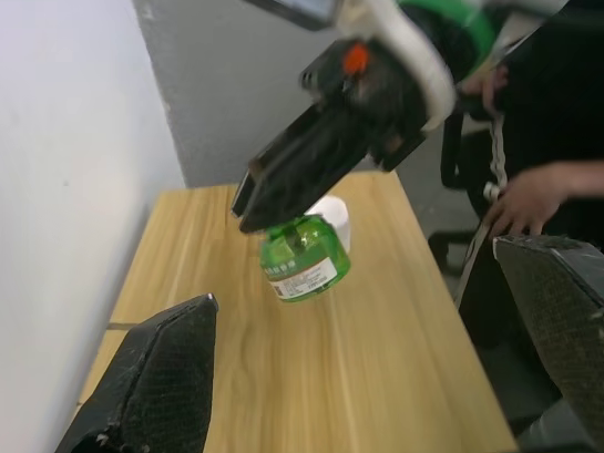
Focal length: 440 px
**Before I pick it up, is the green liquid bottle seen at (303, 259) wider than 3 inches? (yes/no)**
No

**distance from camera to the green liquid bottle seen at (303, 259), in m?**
0.218

